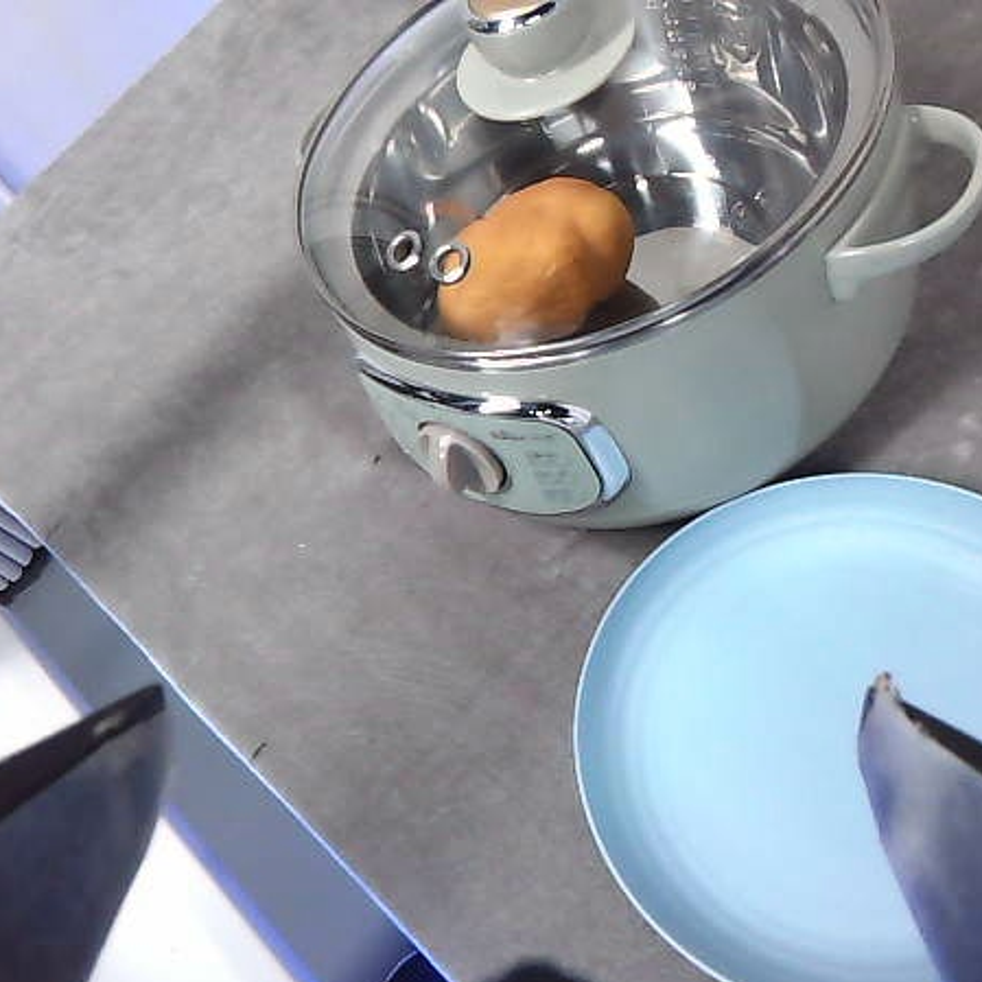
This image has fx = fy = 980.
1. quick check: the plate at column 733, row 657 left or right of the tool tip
Right
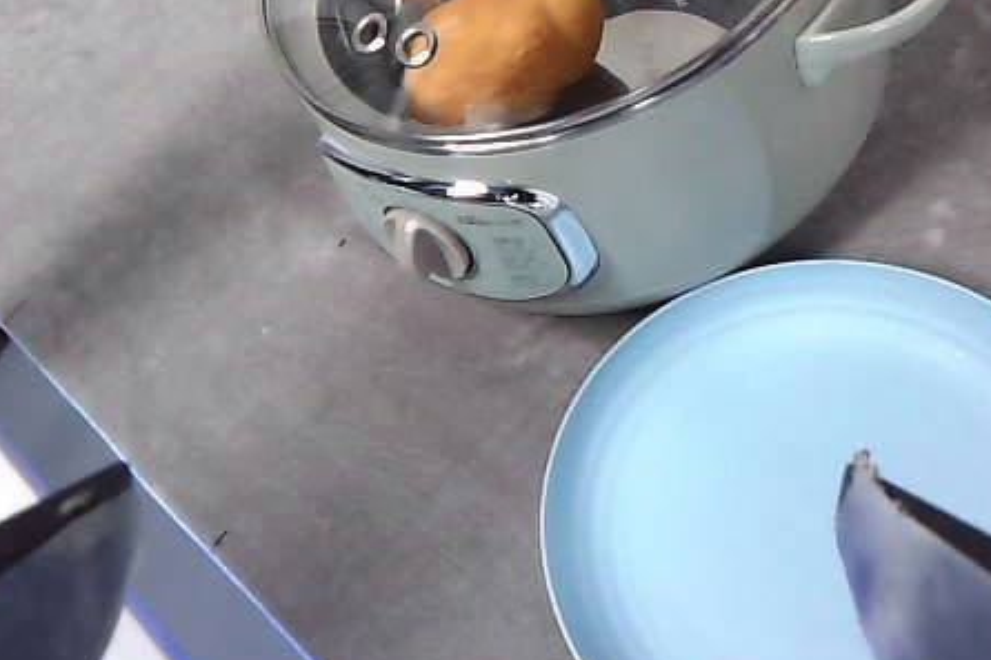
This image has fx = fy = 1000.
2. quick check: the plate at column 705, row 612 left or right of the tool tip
Right
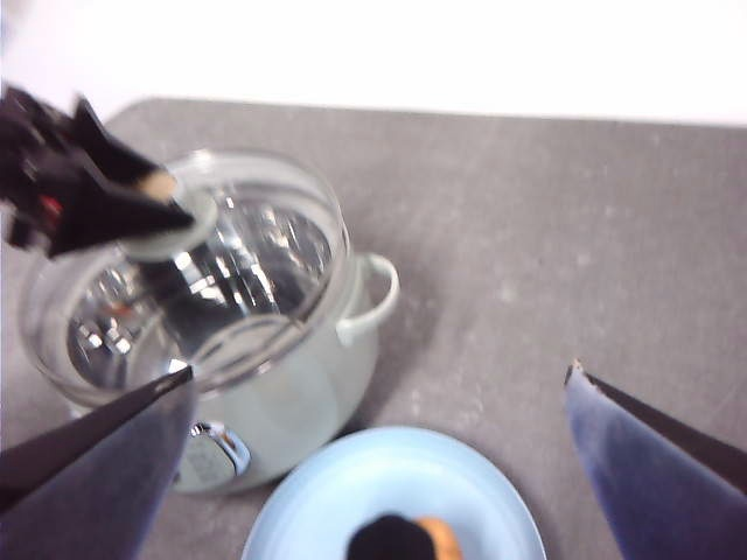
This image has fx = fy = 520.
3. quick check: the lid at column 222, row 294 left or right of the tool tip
Left
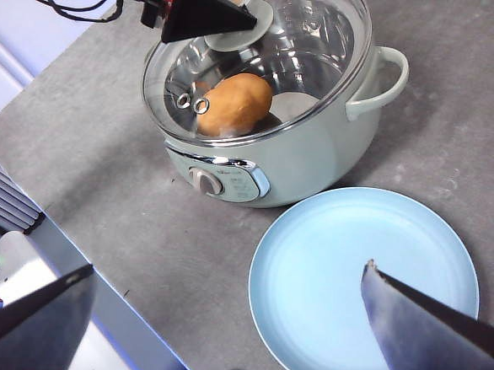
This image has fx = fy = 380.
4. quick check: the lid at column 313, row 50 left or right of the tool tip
Right
